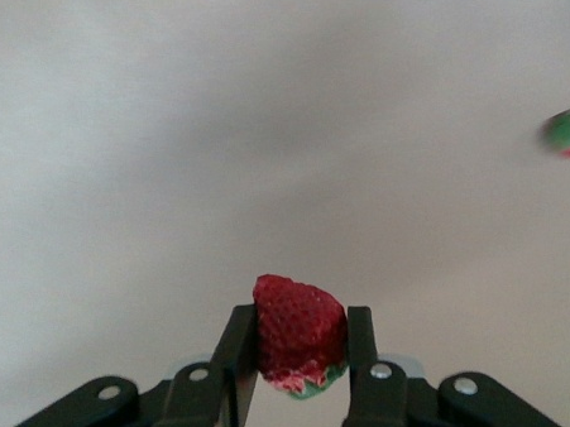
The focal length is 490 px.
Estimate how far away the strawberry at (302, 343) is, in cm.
14.5
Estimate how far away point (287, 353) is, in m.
0.143
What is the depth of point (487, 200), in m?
0.391
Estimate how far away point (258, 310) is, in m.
0.155
